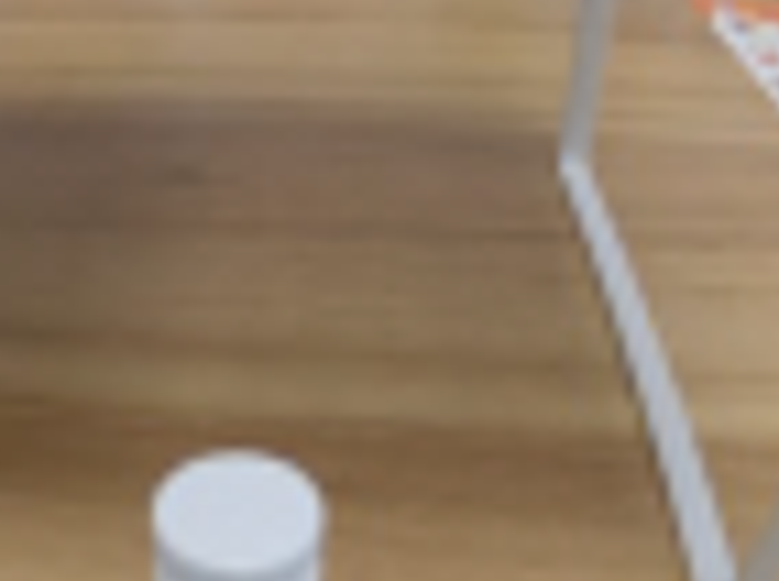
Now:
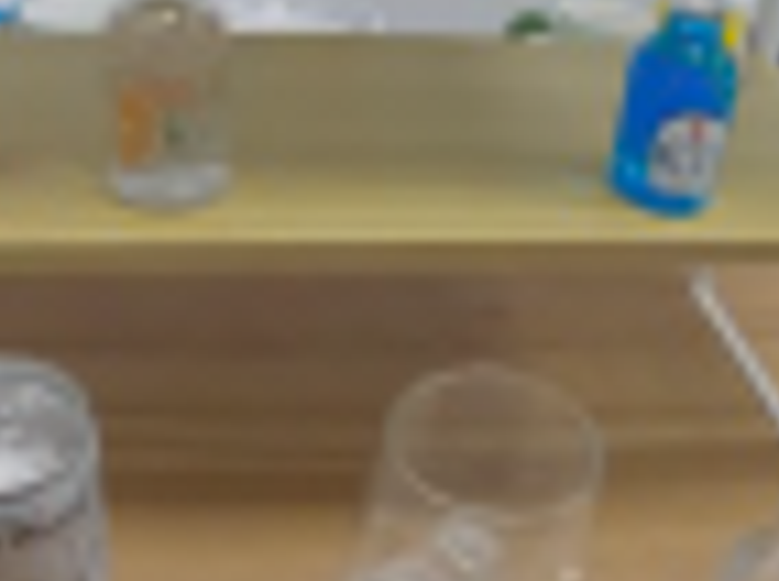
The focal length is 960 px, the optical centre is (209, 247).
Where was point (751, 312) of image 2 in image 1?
[652, 206]
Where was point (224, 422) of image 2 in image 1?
out of view
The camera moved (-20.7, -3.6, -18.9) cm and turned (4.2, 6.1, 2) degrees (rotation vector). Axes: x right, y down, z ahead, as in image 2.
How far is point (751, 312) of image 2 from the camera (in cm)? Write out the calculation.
Same point in image 1: (652, 206)
Lens distortion: too large to triangulate
Depth by eye ≈ 52.7 cm
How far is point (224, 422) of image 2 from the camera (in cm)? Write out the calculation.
Same point in image 1: out of view, so can't triangulate
Depth by eye ≈ 45.4 cm
